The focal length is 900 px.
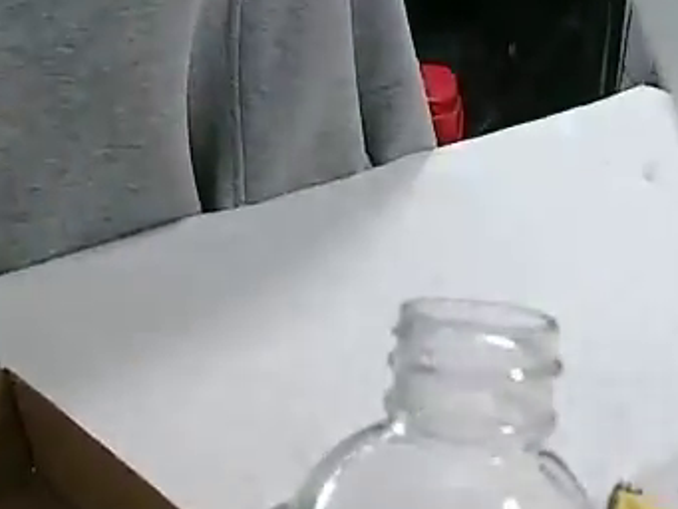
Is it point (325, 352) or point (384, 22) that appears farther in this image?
point (384, 22)

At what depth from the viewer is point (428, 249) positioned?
52.8 cm

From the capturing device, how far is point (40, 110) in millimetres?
499

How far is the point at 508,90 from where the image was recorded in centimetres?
255.3

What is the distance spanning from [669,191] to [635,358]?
0.202 meters

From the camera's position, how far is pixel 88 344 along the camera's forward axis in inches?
18.38

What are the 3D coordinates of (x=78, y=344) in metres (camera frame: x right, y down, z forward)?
(-0.131, 0.046, 0.468)

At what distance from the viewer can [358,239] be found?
0.545 m

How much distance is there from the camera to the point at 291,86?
0.591 m

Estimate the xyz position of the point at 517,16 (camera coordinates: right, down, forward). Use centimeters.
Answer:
(49.3, -65.0, 249.2)

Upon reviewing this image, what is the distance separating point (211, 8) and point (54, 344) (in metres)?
0.217

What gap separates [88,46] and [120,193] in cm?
8.5

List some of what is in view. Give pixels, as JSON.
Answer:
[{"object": "clear bottle", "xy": [450, 508]}]

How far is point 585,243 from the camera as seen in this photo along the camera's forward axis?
0.520 metres

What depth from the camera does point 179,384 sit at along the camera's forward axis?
0.428 metres

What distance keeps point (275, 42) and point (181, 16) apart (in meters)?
0.067

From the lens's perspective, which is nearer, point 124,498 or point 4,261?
point 124,498

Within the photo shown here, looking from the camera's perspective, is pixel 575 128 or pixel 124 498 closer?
pixel 124 498
